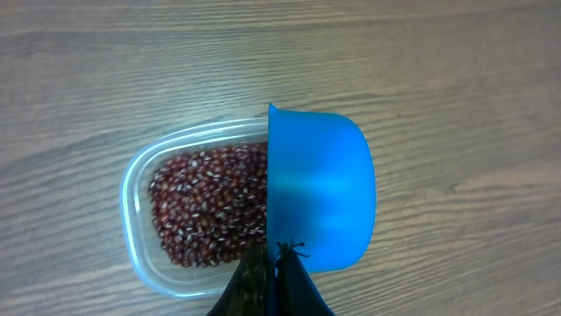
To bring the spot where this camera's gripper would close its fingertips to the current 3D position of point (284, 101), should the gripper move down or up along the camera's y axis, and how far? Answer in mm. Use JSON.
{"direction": "up", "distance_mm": 92}

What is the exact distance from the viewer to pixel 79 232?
24.7cm

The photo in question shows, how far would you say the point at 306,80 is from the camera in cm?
30.0

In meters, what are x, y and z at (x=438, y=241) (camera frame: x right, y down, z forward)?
(0.179, 0.095, 0.314)

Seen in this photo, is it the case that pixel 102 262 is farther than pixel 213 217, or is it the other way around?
pixel 102 262

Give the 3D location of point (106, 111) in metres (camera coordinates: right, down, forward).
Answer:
(-0.158, -0.042, 0.260)

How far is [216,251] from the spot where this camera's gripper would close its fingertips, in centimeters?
13.9

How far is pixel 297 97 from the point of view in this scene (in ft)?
0.974

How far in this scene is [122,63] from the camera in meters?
0.266

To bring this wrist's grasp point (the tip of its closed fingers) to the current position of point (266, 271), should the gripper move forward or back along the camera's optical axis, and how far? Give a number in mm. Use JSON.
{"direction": "back", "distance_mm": 22}

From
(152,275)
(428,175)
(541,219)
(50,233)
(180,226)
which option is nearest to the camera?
(152,275)

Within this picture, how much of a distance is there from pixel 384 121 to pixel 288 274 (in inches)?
10.90

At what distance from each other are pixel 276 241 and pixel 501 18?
44.0cm

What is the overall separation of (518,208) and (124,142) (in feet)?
1.455

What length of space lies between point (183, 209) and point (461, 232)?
0.303m

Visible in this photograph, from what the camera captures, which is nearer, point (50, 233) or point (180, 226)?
point (180, 226)

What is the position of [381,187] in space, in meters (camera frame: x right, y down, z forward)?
(0.112, 0.033, 0.306)

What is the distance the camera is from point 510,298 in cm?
32.6

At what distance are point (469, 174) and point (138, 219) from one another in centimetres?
34.7

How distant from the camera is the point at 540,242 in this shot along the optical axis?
0.340m

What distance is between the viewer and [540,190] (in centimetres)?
34.7

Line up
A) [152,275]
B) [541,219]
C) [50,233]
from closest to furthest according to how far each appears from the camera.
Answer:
[152,275], [50,233], [541,219]

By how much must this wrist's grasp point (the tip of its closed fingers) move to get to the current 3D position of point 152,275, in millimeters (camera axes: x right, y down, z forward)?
(-85, 45, 96)

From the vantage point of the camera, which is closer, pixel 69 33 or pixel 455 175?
pixel 69 33

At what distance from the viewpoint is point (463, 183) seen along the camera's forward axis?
32.7cm

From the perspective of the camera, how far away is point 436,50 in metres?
0.336
